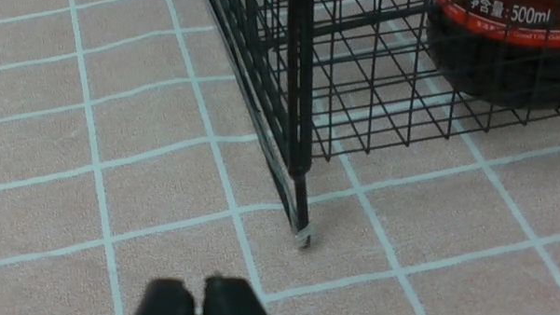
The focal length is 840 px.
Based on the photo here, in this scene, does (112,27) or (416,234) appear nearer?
(416,234)

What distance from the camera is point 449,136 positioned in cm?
36.4

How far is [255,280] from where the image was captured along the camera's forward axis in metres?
0.317

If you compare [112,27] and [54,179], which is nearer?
[54,179]

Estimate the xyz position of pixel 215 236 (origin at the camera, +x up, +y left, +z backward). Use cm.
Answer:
(-3.1, 2.5, -33.3)

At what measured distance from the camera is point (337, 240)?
0.330m

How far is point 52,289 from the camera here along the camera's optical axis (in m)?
0.316

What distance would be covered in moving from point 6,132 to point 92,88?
0.048m

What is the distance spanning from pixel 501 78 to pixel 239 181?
110mm

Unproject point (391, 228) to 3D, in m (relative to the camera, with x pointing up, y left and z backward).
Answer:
(-0.027, -0.043, -0.334)

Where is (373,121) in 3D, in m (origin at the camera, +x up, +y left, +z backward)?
(0.016, -0.040, -0.374)

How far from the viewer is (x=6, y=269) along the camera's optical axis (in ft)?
1.057

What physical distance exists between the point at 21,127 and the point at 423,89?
0.184 meters

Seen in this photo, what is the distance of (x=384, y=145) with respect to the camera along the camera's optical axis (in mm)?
362

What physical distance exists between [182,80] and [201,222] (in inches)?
3.57

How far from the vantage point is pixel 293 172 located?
30.5 cm

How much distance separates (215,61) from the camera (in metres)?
0.411

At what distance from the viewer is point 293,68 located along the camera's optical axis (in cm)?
27.4

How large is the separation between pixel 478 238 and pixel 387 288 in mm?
43

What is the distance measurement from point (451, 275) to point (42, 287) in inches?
6.01
